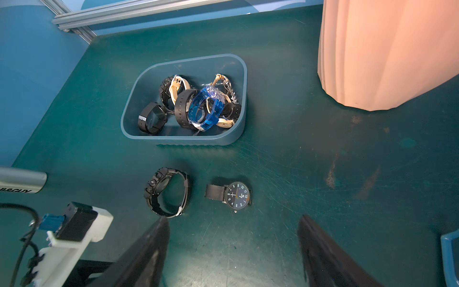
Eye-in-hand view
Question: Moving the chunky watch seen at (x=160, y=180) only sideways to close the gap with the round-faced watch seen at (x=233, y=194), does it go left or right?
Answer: right

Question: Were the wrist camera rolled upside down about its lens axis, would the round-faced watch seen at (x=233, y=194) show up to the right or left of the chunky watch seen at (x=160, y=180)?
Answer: left

